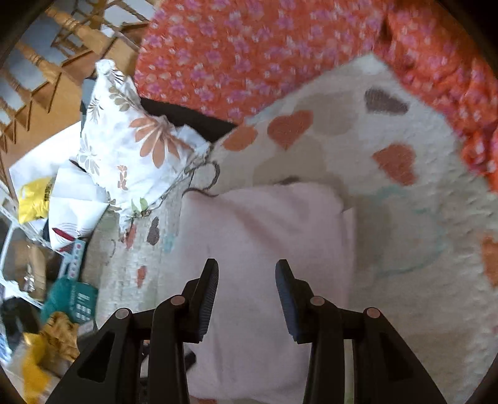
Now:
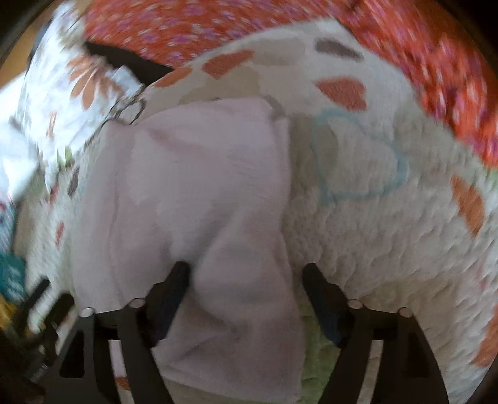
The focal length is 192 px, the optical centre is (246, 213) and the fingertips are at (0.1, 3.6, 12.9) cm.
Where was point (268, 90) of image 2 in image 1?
[332, 166]
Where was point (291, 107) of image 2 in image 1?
[354, 186]
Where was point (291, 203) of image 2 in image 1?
[354, 279]
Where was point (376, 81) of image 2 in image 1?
[423, 141]
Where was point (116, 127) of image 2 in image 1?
[199, 197]
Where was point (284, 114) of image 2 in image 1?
[348, 195]
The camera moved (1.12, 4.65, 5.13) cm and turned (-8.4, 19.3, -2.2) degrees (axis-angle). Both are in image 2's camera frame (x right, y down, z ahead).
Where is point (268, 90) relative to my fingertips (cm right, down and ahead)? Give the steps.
In image 1: (332, 166)
Lens distortion: too large to triangulate
Depth by eye ≈ 17.7 cm
Right of the camera ≈ 2.4 cm
Down from the camera ≈ -13.4 cm
From the fingertips = (right, down, depth) - fingertips = (2.4, -13.4, 17.7) - (0.1, 3.6, 12.9) = (2.3, -17.0, 4.8) cm
Between the fingers? no
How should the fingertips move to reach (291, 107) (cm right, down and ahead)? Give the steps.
In image 1: (354, 186)
Lens distortion: too large to triangulate
Depth by eye ≈ 16.3 cm
Right of the camera ≈ 4.5 cm
Down from the camera ≈ -10.4 cm
From the fingertips = (right, down, depth) - fingertips = (4.5, -10.4, 16.3) - (0.1, 3.6, 12.9) = (4.4, -14.0, 3.4) cm
Between the fingers? no
